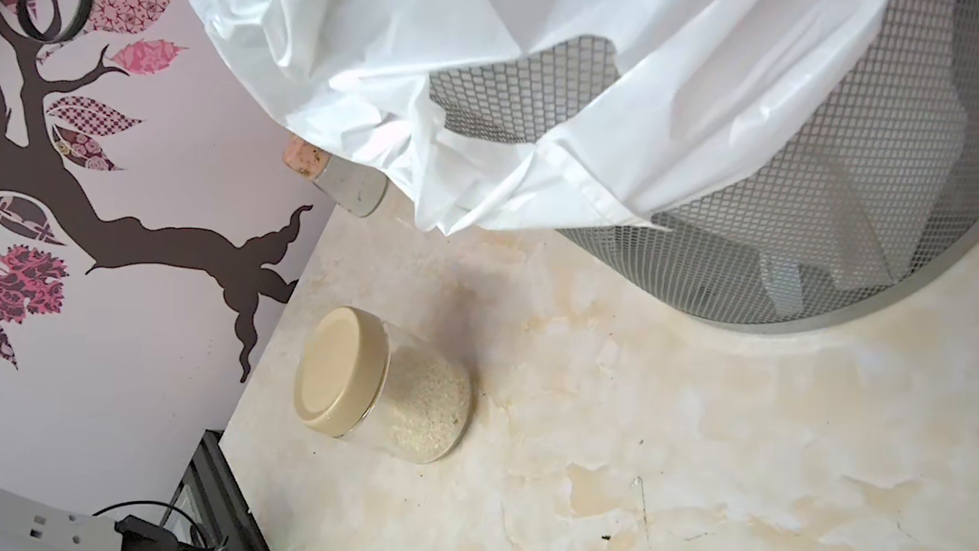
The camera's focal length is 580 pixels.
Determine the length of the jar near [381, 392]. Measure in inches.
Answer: 5.0 inches
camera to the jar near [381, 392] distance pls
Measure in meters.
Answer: 0.386 meters
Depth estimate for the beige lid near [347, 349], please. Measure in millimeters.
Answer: 391 millimeters
